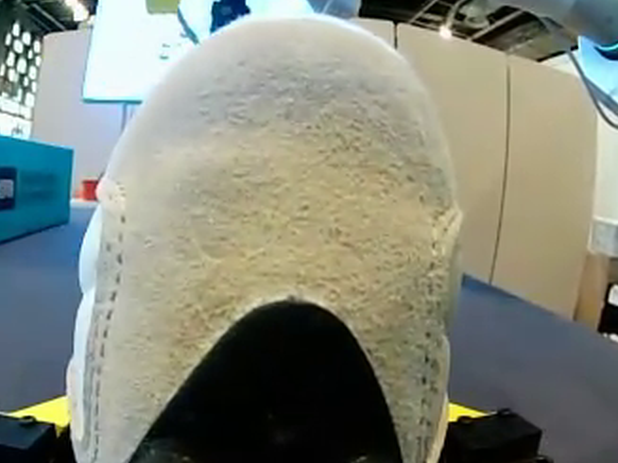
What's the z-distance of the surface at (97,137) from the camera? Write numbers in words.
one hundred eighty-nine centimetres

How far does the surface at (108,84) sit from the surface at (456,27)? Write numbers in words.
four hundred eighty-seven centimetres

Please estimate how far the surface at (480,276) lies from the surface at (469,63). Write numbers in words.
one hundred thirty-three centimetres

